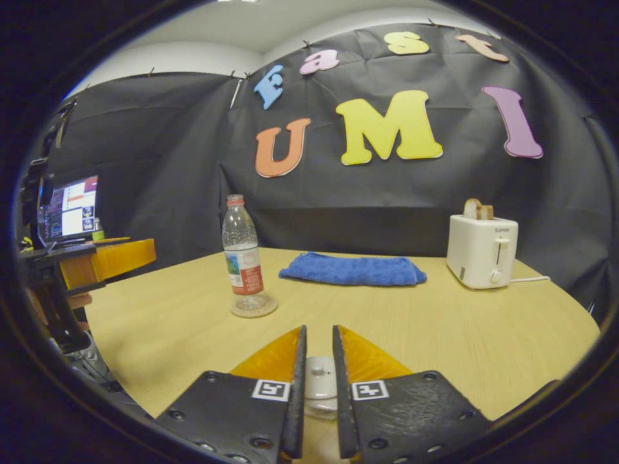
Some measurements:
<question>Which has the larger distance to the camera, the white toaster at (x=480, y=251) or the spot at (x=289, y=142)?</question>
<answer>The spot at (x=289, y=142).</answer>
<question>Which has the larger distance to the camera, the spot at (x=425, y=118) or the spot at (x=222, y=147)?</question>
<answer>The spot at (x=222, y=147).</answer>
<question>Which has the larger distance to the camera, the blue towel at (x=352, y=270) or the spot at (x=416, y=157)?</question>
<answer>The spot at (x=416, y=157).</answer>
<question>Which has the larger distance to the camera, the spot at (x=359, y=280) or the spot at (x=175, y=365)?</question>
<answer>The spot at (x=359, y=280).</answer>
<question>Estimate the distance from the camera to the spot at (x=264, y=200).</question>
<answer>109.2cm.</answer>
